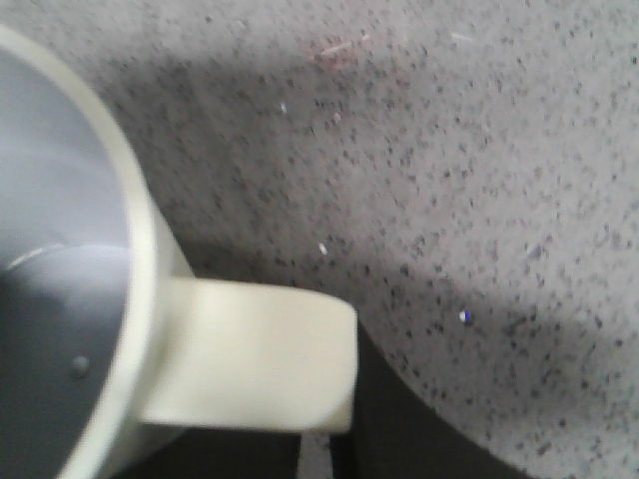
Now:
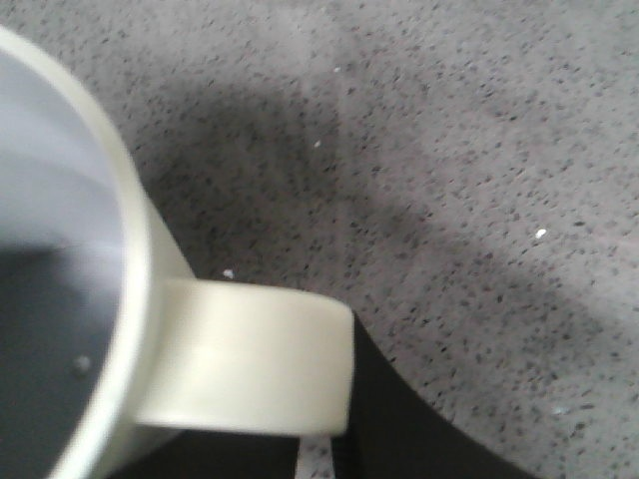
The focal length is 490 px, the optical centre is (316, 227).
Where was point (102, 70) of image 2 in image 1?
out of view
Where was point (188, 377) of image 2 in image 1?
moved
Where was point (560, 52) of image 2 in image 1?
out of view
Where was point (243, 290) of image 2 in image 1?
moved
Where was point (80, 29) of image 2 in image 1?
out of view
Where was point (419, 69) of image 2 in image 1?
out of view
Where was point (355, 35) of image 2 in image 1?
out of view
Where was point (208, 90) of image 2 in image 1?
out of view
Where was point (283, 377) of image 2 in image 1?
moved
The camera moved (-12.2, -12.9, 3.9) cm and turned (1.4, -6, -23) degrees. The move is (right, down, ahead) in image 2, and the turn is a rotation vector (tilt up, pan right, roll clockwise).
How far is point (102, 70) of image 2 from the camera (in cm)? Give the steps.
In image 1: out of view, so can't triangulate
Estimated depth ≈ 21.4 cm
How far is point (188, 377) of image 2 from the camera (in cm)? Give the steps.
In image 1: it moved, so can't triangulate
Estimated depth ≈ 7.1 cm
